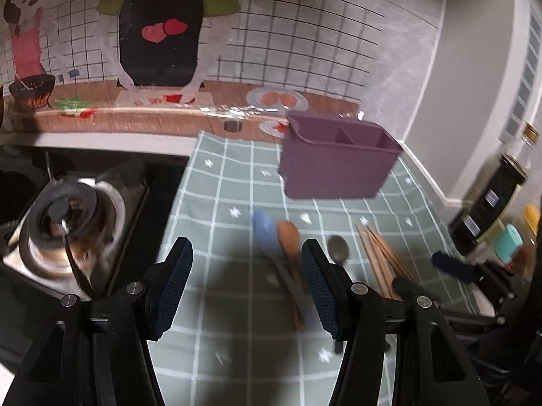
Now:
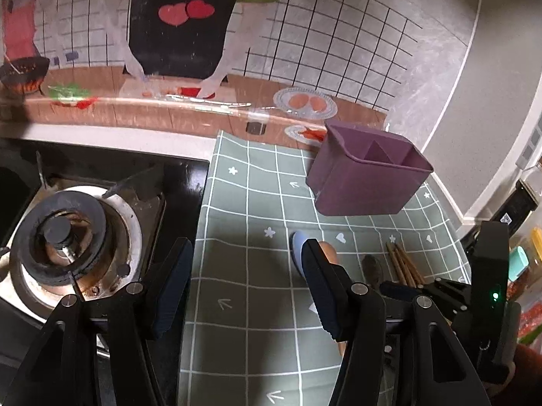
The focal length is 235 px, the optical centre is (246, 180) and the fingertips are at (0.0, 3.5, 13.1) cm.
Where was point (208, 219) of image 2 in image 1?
[182, 201]
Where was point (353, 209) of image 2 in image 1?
[323, 193]
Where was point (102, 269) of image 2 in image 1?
[91, 239]
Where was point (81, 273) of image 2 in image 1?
[72, 239]
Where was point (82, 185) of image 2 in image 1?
[82, 178]
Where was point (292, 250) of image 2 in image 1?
[254, 228]
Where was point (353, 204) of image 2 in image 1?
[322, 189]
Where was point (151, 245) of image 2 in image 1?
[132, 221]
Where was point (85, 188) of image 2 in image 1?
[84, 180]
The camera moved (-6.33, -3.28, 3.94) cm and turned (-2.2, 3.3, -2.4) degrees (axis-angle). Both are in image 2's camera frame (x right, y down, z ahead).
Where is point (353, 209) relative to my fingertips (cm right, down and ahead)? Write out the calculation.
Same point in image 1: (323, 193)
Lens distortion: too large to triangulate
Estimated depth ≈ 31.9 cm
Right of the camera ≈ 15.8 cm
Down from the camera ≈ 4.3 cm
Offset = (right, down, depth) − fingertips = (15.8, 4.3, 31.9) − (0.0, 3.5, 13.1) = (15.8, 0.8, 18.8) cm
Between the fingers? no
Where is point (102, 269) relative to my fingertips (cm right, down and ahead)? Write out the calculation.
Same point in image 1: (91, 239)
Lens distortion: too large to triangulate
Estimated depth ≈ 18.8 cm
Right of the camera ≈ -14.1 cm
Down from the camera ≈ 8.8 cm
Offset = (right, down, depth) − fingertips = (-14.1, 8.8, 18.8) − (0.0, 3.5, 13.1) = (-14.1, 5.3, 5.7) cm
Between the fingers? no
